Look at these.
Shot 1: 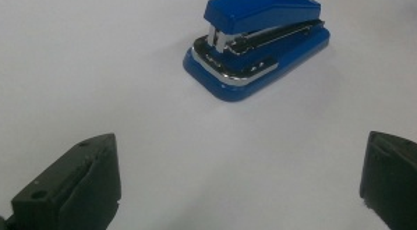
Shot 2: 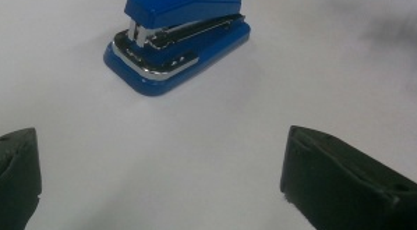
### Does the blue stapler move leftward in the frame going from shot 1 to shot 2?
yes

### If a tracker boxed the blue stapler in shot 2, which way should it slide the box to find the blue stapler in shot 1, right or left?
right

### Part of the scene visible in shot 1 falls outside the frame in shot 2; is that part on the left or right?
left

